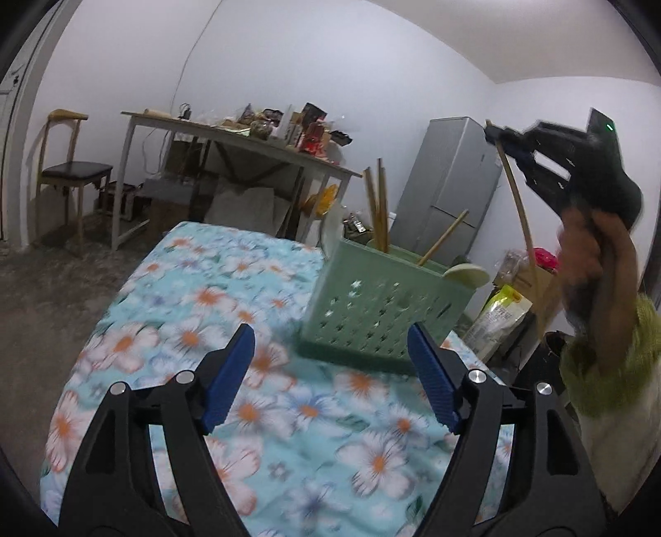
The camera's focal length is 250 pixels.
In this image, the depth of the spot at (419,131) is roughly 2.22 m.
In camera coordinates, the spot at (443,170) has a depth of 1.88 m.
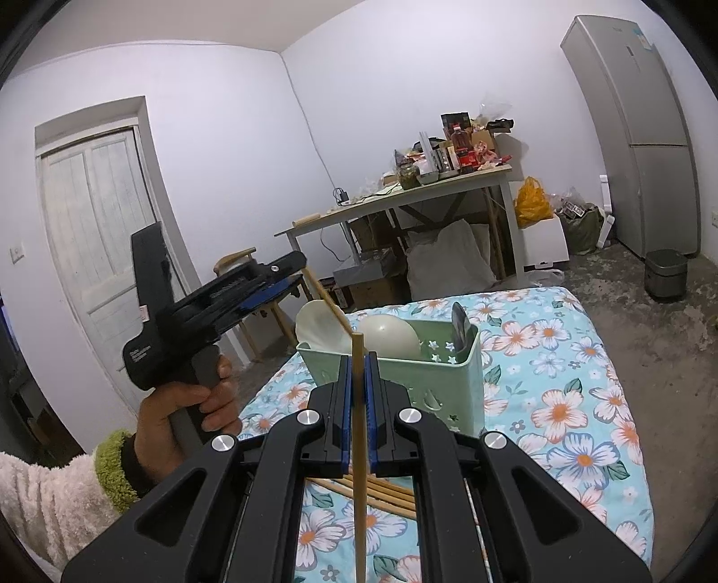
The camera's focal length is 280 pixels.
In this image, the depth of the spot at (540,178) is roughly 1.62 m.
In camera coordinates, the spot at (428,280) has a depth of 1.51 m.
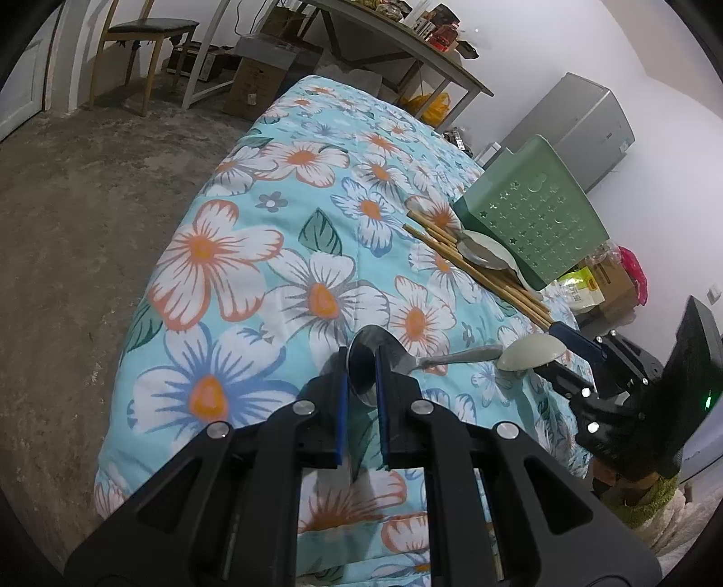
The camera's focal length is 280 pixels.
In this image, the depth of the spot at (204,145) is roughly 0.85 m.
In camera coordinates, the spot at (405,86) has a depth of 1.55 m.
